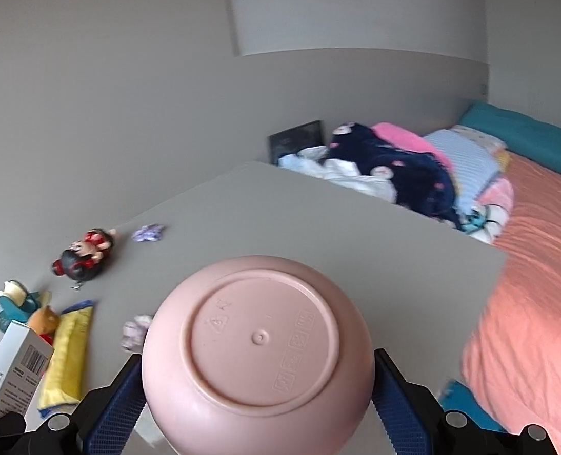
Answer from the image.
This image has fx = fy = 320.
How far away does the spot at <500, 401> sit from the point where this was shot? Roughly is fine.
In this image, the depth of the spot at <500, 401> is roughly 0.63 m.

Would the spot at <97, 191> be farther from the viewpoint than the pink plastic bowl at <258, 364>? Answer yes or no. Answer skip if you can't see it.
Yes.

